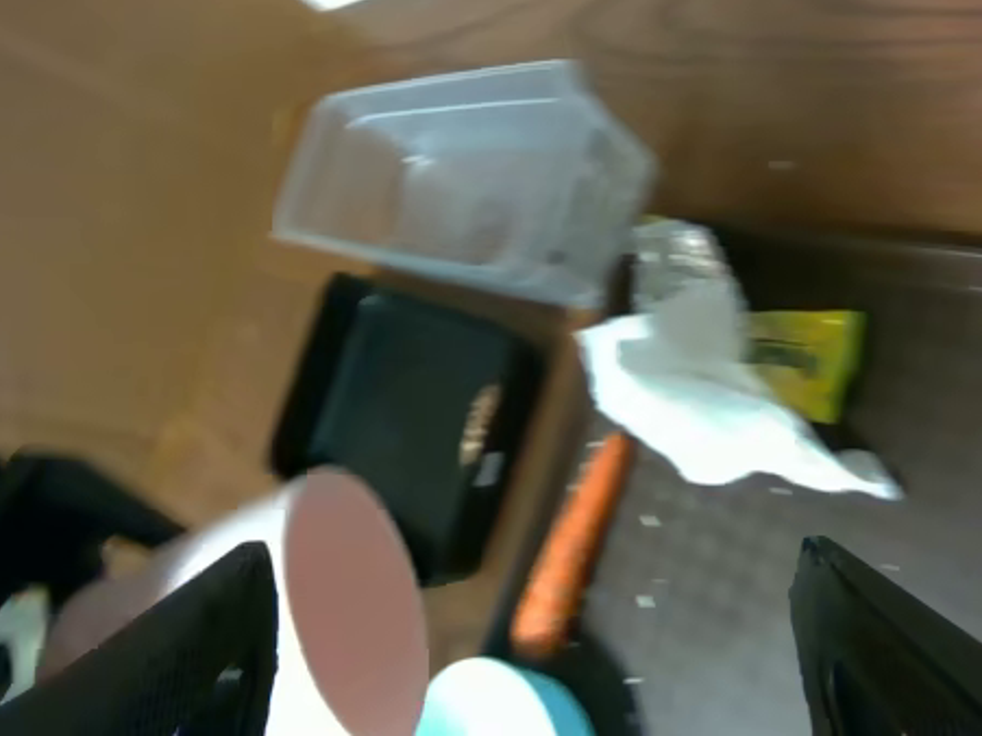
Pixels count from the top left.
In the gripper frame, the carrot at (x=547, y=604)'s up/down displacement from the approach line is 22.5 cm down.
For the fingertips to be even with the carrot, the arm must advance 22.4 cm.
